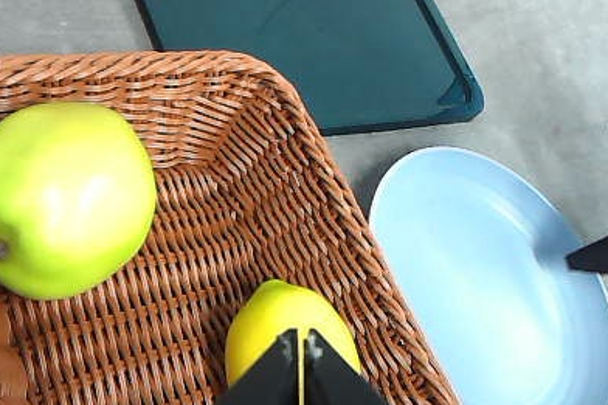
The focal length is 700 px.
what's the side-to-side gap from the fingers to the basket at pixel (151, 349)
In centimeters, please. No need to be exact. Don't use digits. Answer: left by seven centimetres
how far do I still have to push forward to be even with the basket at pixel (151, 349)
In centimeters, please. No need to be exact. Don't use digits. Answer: sixteen centimetres
